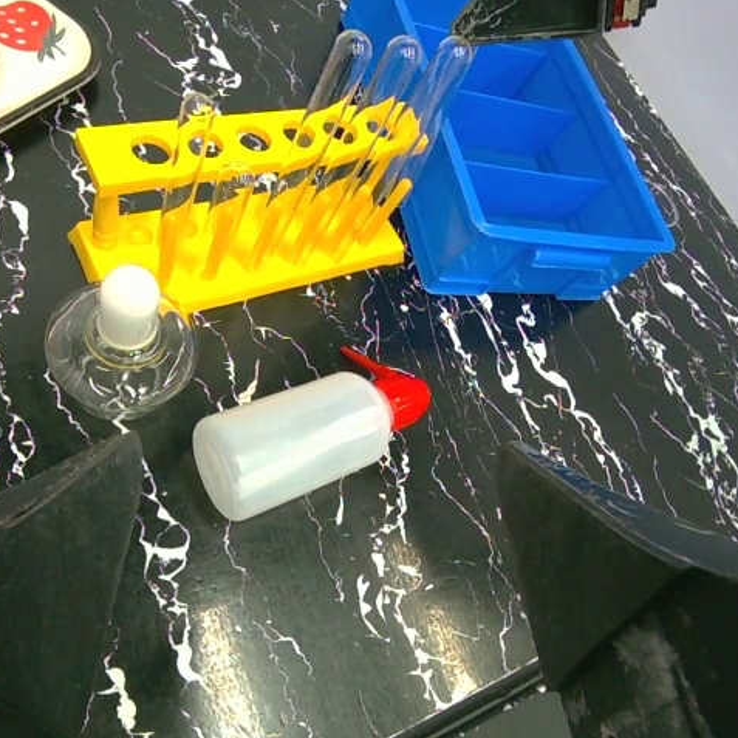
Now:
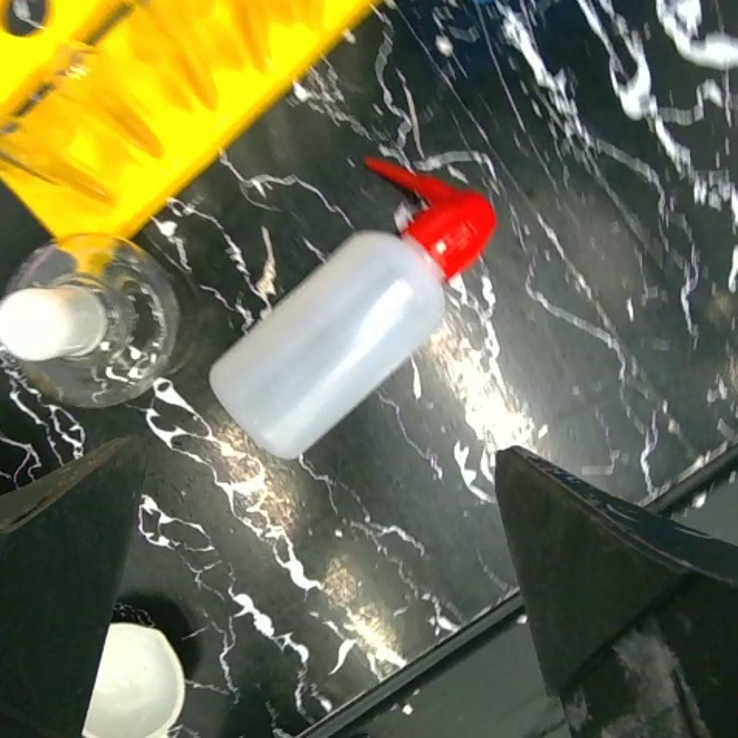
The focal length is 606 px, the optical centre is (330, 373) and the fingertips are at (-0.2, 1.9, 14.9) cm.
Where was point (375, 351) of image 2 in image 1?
[341, 448]
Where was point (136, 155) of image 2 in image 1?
[191, 271]
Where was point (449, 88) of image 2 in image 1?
[403, 331]
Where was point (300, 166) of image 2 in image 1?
[295, 333]
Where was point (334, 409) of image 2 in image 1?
[295, 483]
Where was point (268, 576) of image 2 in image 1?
[153, 655]
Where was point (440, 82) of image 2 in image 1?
[397, 325]
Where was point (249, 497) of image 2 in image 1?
[166, 564]
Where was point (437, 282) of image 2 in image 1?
[389, 424]
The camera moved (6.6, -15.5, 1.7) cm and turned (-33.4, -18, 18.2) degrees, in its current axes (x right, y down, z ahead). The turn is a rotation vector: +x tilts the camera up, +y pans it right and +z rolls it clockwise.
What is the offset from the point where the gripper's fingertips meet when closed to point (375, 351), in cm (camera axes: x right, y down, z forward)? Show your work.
In image 1: (341, 448)
Lens distortion: small
Corrected for the turn = (341, 448) rotated by (33.4, 18, -18.2) degrees = (518, 24)
Shift in y = 24 - 351 = -327 px
Pixels from centre = 24 - 373 = -349 px
Depth = (focal length * move down - pixels from centre * move ahead) / shift = (606 * (-15.5) - (-349) * 1.7) / (-327) = (-9393 - (-593.3)) / (-327) = -8799.7 / (-327) = 26.9 cm
Right of the camera = (x - centre x) * depth / focal length = (375 - 330) * 26.9 / 606 = 2.0 cm
Down from the camera = (y - centre y) * depth / focal length = (351 - 373) * 26.9 / 606 = -1.0 cm
From the fingertips = (right, down, depth) - fingertips = (2.0, -1.0, 26.9) - (-0.2, 1.9, 14.9) = (2.2, -2.9, 12.0) cm
Between the fingers? no
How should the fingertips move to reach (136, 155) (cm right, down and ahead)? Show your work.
In image 1: (191, 271)
Lens distortion: small
Corrected for the turn = (191, 271) rotated by (33.4, 18, -18.2) degrees = (274, -135)
Shift in y = -135 - 155 = -290 px
Pixels from centre = -135 - 373 = -508 px
Depth = (focal length * move down - pixels from centre * move ahead) / shift = (606 * (-15.5) - (-508) * 1.7) / (-290) = (-9393 - (-863.6)) / (-290) = -8529.4 / (-290) = 29.4 cm
Right of the camera ~ -9.5 cm
Down from the camera ~ -10.7 cm
From the fingertips = (right, down, depth) - fingertips = (-9.5, -10.7, 29.4) - (-0.2, 1.9, 14.9) = (-9.3, -12.6, 14.5) cm
Between the fingers? no
